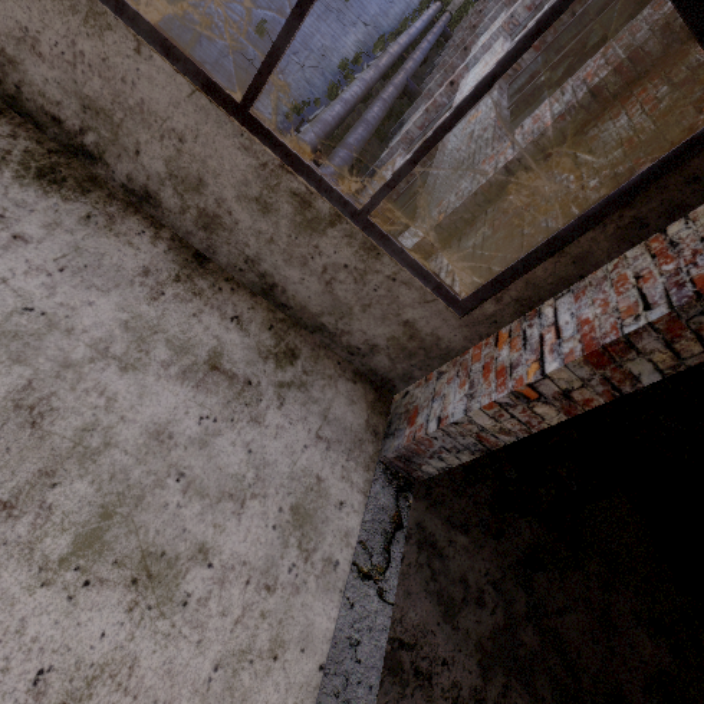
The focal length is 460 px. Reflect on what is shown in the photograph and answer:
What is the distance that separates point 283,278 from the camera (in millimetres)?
2683

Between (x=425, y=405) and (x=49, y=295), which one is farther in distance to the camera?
(x=425, y=405)

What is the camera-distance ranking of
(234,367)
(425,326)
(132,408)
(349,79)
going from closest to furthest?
1. (132,408)
2. (234,367)
3. (425,326)
4. (349,79)

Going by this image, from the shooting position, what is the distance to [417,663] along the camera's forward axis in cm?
230

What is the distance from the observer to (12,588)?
1.59 meters

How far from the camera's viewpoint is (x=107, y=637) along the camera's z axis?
5.47 feet

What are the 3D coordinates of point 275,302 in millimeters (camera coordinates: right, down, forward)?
(-459, -306, 2831)

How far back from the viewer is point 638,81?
9.81ft

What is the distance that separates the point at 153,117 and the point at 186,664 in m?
2.33

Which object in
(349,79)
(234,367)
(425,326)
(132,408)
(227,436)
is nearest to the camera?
(132,408)

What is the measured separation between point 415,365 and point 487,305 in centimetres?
65

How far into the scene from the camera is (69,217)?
2.32 m

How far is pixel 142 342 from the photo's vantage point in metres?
2.24

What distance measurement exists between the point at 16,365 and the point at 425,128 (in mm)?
12100

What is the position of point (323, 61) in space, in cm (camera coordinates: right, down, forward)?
(-99, -1067, 1663)

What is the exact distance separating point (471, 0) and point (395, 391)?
2301 inches

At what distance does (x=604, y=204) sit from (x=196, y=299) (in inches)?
81.5

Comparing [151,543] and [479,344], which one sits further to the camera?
[479,344]

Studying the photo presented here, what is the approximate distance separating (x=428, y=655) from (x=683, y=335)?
195cm

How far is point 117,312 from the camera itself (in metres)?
2.24

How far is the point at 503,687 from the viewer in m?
2.54

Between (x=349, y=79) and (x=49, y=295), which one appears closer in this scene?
(x=49, y=295)

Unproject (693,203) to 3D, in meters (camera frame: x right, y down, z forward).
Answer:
(1.44, -0.63, 1.82)
